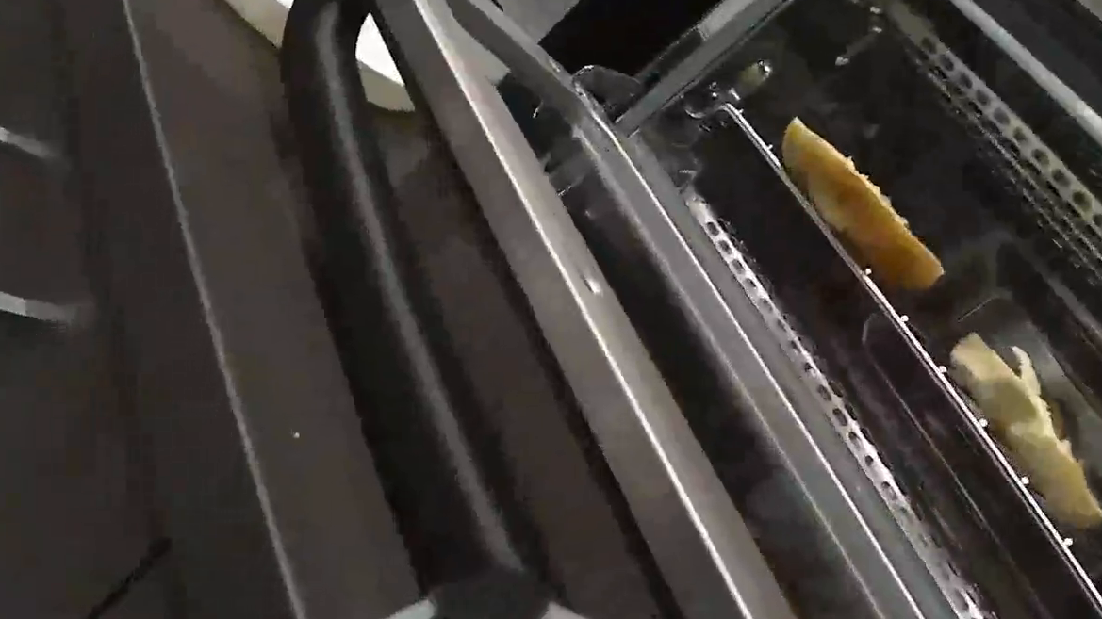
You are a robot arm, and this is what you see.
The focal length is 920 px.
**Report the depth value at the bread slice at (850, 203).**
The depth is 37.4 centimetres.

